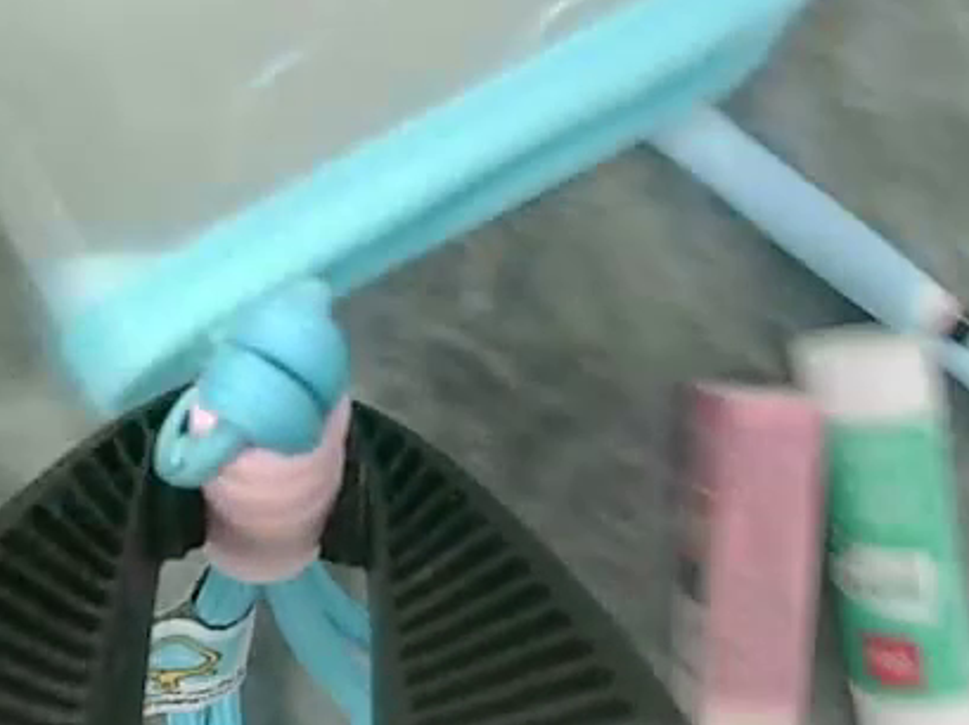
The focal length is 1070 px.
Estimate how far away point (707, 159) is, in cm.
18.1
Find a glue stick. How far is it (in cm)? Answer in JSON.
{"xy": [906, 581], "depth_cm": 17.1}
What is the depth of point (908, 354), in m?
0.17
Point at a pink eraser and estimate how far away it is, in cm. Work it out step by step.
Position in the image: (742, 562)
Edges: (694, 570), (820, 574)
Apparent size = sqrt((820 - 694)^2 + (574 - 570)^2) = 126 px
Real size: about 1.9 cm
Depth = focal length * real size / apparent size = 1070 * 1.9 / 126 = 16.1 cm
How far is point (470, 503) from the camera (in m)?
0.11
